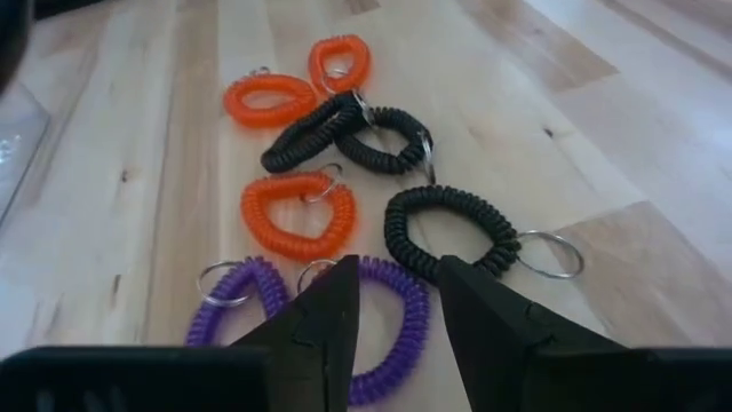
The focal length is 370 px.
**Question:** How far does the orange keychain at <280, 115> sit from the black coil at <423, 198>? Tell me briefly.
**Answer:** Just about 109 mm.

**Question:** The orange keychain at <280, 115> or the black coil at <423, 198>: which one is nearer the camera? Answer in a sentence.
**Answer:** The black coil sits closer.

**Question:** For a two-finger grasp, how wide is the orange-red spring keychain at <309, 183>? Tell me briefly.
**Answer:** About 50 mm.

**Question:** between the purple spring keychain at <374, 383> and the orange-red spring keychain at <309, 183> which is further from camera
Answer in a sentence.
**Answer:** The orange-red spring keychain sits farther back.

